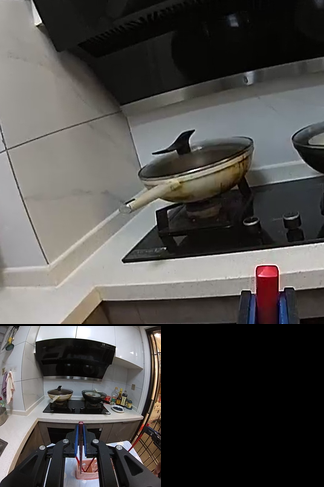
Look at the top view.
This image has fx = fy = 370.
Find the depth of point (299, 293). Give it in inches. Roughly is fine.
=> 25 in.
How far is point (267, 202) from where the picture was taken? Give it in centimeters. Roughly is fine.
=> 101 cm.
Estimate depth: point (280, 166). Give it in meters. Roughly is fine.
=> 1.17 m.
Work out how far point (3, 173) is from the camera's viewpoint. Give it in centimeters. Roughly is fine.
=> 89 cm.
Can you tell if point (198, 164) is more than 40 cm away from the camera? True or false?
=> True.
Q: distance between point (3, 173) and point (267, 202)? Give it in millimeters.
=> 715 mm.
